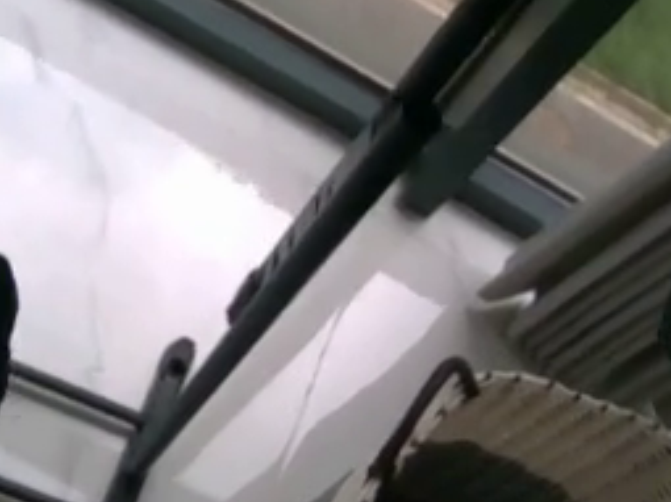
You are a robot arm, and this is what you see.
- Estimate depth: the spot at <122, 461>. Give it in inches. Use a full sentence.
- From the viewpoint of this photo, the spot at <122, 461> is 38.8 in away.
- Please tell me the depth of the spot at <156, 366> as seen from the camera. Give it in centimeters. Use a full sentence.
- Along the camera's viewing axis, the spot at <156, 366> is 107.0 cm out.
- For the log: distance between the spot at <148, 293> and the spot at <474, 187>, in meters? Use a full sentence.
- The actual distance between the spot at <148, 293> and the spot at <474, 187> is close to 0.566 m.
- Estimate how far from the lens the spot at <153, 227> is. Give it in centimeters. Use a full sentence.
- The distance from the camera to the spot at <153, 227> is 115.8 cm.
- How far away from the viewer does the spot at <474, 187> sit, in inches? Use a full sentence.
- In this image, the depth of the spot at <474, 187> is roughly 54.8 in.
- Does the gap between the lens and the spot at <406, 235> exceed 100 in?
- No
